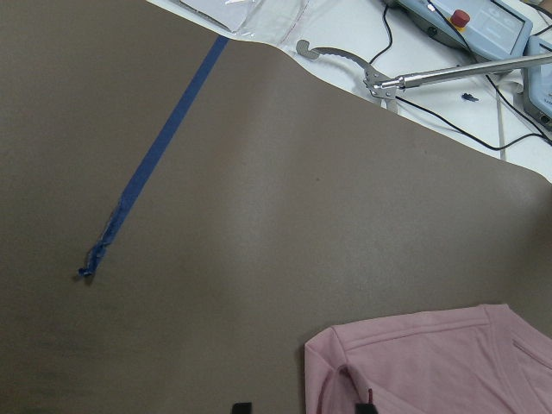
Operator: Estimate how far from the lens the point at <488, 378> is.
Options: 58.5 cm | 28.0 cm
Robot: 28.0 cm
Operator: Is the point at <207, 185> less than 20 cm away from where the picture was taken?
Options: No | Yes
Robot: No
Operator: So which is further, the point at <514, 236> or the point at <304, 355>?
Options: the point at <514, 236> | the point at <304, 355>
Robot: the point at <514, 236>
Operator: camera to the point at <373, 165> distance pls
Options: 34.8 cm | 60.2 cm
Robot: 34.8 cm
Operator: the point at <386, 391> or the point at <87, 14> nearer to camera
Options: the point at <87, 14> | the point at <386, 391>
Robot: the point at <386, 391>
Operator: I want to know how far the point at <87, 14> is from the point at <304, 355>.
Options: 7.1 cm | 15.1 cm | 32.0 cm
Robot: 32.0 cm
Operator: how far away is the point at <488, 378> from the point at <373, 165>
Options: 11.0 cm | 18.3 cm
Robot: 18.3 cm
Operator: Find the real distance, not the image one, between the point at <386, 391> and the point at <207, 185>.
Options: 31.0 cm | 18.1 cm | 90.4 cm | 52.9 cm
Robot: 18.1 cm
